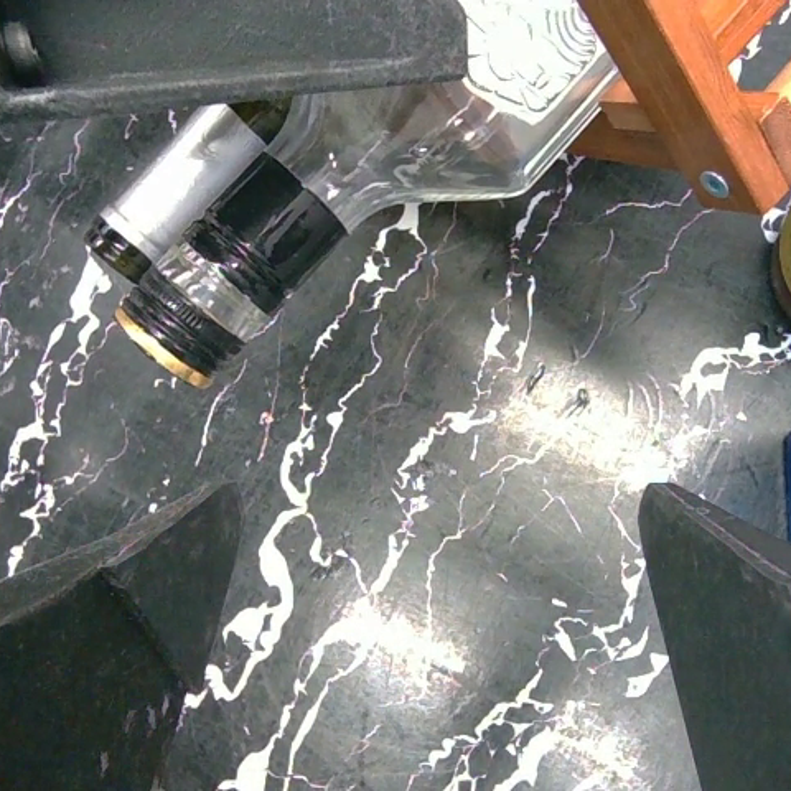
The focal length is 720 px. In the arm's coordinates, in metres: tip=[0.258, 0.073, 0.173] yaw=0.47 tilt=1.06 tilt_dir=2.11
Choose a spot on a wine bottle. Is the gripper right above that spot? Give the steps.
Wine bottle: pixel (226, 135)
Going straight down, the gripper lands at: (486, 516)
Error right in the picture ~ -0.082 m
Error up in the picture ~ 0.129 m
Picture right, in the arm's axes = (cos(yaw), sin(yaw)) = (cos(0.47), sin(0.47)) = (0.892, 0.453)
Picture up, in the arm's axes = (-sin(yaw), cos(yaw)) = (-0.453, 0.892)
Move = error right * picture right + error up * picture up = -0.082 * (0.892, 0.453) + 0.129 * (-0.453, 0.892) = (-0.132, 0.078) m
New position = tip + move = (0.258, 0.073) + (-0.132, 0.078) = (0.126, 0.151) m
Distance to move = sqrt((-0.132)**2 + 0.078**2) = 0.153 m
Lined up (within 0.02 m)? 0.153 >= 0.02, so no
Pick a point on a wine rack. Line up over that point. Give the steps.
Wine rack: pixel (686, 124)
Going straight down, the gripper lands at: (486, 516)
Error right in the picture ~ 0.054 m
Error up in the picture ~ 0.075 m
Picture right, in the arm's axes = (cos(yaw), sin(yaw)) = (cos(0.47), sin(0.47)) = (0.892, 0.453)
Picture up, in the arm's axes = (-sin(yaw), cos(yaw)) = (-0.453, 0.892)
Move = error right * picture right + error up * picture up = 0.054 * (0.892, 0.453) + 0.075 * (-0.453, 0.892) = (0.014, 0.091) m
New position = tip + move = (0.258, 0.073) + (0.014, 0.091) = (0.272, 0.164) m
Distance to move = sqrt(0.014**2 + 0.091**2) = 0.092 m
Lined up before moving (within 0.02 m)? 0.092 >= 0.02, so no
